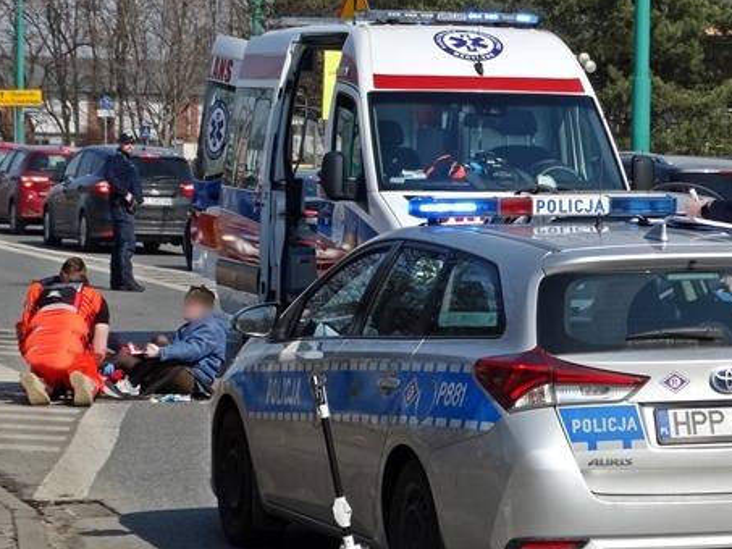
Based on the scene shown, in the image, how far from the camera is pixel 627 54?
146 feet

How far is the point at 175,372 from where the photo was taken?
16.4 meters

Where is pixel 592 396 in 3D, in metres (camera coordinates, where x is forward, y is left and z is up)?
(7.36, -0.82, -0.44)

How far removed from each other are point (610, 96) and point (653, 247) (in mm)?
36493

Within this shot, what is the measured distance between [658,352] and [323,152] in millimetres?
8566

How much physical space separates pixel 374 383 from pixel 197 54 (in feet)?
226

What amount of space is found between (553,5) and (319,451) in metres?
36.4

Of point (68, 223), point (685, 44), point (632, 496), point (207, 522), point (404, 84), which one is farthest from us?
point (685, 44)

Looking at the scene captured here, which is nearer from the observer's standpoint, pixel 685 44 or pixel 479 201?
pixel 479 201

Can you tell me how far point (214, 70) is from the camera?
21.1m

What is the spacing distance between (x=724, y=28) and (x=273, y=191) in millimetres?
30151

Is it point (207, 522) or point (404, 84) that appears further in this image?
point (404, 84)

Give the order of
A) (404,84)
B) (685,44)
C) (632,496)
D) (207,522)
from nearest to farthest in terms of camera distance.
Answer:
1. (632,496)
2. (207,522)
3. (404,84)
4. (685,44)

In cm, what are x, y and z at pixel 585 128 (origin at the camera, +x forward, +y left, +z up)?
(1511, -164, 109)

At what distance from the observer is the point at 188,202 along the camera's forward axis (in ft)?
113

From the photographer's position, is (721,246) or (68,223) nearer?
(721,246)

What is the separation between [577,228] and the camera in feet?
28.0

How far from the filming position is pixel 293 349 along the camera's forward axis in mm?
9315

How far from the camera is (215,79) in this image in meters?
21.1

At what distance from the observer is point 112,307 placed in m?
24.4

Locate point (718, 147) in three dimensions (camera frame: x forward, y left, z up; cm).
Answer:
(4388, -766, 276)

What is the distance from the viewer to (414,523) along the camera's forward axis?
7.98 metres

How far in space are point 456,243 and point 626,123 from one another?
3840cm
